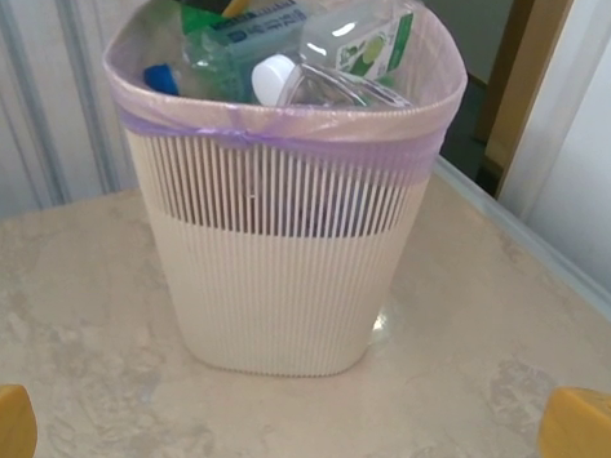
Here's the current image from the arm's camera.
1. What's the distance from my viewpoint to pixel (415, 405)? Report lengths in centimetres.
approximately 48.8 cm
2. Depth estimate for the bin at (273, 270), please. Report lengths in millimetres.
approximately 390 mm
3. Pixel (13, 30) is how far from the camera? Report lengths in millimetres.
approximately 590 mm
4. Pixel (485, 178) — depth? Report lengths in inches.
approximately 33.1 in
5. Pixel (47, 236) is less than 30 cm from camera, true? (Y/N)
N
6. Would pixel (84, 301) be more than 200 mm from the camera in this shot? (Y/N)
Y
